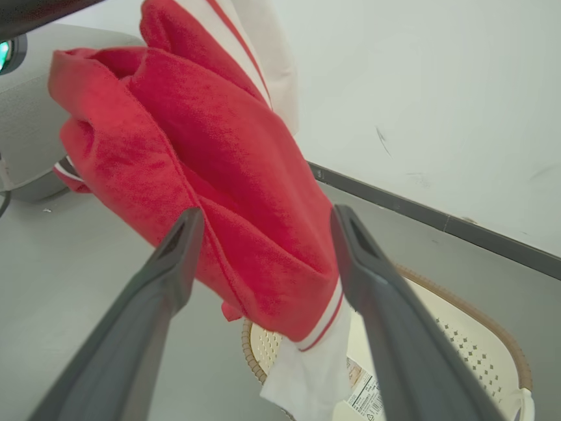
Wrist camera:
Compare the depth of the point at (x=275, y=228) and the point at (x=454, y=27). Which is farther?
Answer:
The point at (x=454, y=27)
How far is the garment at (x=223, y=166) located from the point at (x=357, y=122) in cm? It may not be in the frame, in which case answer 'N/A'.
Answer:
57.6 centimetres
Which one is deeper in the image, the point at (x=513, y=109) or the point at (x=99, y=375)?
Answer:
The point at (x=513, y=109)
